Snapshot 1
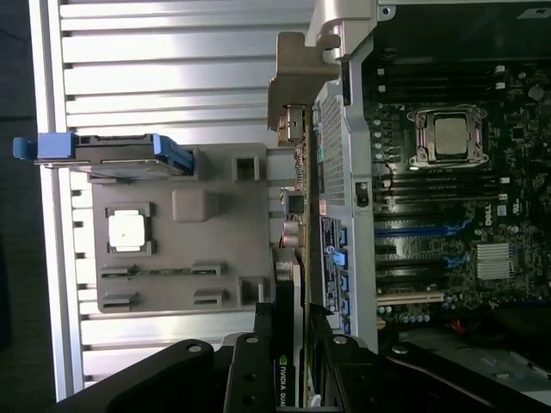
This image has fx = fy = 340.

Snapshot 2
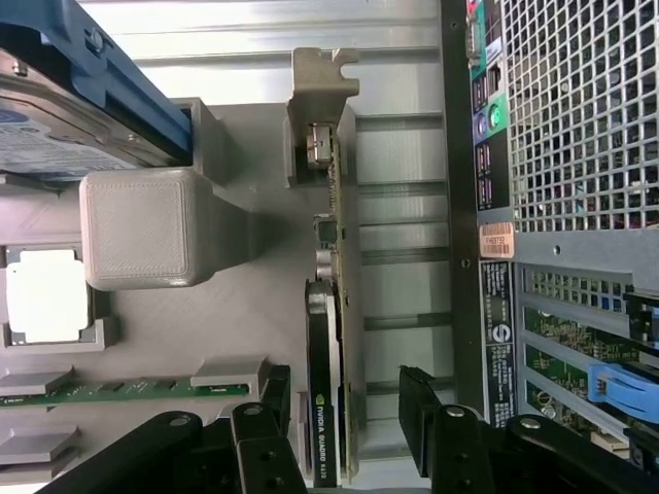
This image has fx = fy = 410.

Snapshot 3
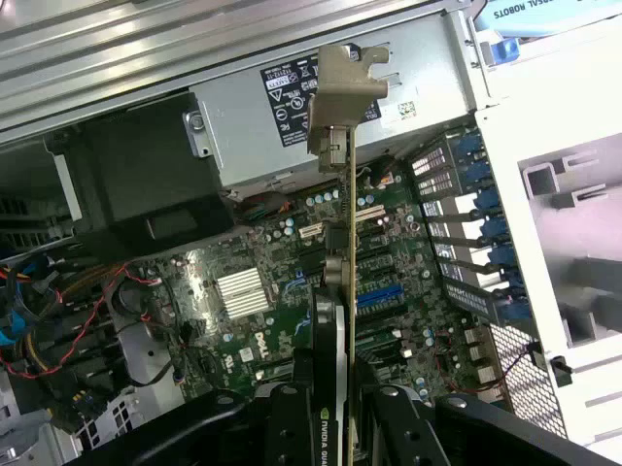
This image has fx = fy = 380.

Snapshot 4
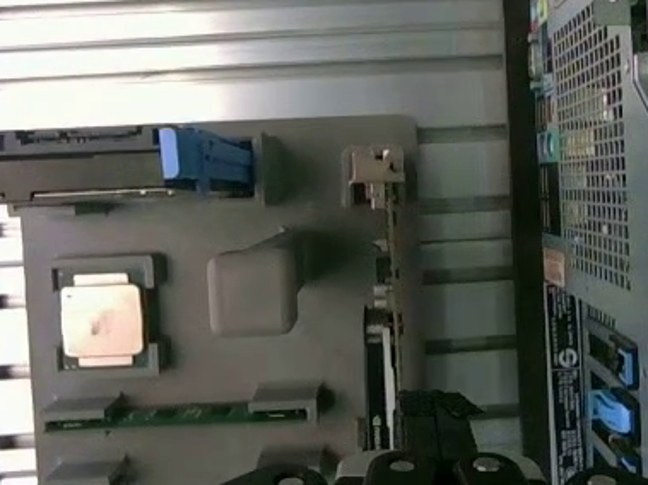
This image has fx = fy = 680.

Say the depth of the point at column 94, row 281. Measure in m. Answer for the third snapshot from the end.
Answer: 0.095 meters
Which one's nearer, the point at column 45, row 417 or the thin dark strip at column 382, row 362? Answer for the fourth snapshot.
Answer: the thin dark strip at column 382, row 362
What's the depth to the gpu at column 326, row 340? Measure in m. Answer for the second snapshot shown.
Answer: 0.161 meters
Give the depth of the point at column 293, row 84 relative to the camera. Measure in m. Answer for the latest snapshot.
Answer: 0.377 meters
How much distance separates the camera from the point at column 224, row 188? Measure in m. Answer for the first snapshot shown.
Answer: 0.429 meters
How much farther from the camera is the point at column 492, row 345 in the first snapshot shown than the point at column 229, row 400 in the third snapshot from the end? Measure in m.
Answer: 0.149 meters
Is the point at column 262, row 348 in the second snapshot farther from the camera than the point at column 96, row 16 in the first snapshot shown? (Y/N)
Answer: N
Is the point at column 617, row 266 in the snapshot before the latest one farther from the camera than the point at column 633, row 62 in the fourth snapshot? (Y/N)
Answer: Y
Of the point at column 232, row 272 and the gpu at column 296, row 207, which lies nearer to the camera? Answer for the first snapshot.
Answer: the gpu at column 296, row 207
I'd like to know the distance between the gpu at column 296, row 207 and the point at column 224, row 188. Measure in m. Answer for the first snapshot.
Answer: 0.291 meters
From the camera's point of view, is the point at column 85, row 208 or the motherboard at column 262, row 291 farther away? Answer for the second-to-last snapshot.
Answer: the motherboard at column 262, row 291
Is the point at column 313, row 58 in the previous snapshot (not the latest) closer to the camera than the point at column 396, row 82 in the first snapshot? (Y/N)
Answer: Y
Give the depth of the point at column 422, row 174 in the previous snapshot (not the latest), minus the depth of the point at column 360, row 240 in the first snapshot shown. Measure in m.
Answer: 0.109 meters
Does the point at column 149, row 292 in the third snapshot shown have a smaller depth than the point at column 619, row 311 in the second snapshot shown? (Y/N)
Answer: N
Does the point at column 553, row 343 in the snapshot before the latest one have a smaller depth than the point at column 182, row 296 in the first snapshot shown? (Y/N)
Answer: Y
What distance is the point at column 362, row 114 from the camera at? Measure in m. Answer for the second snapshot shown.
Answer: 0.241 meters
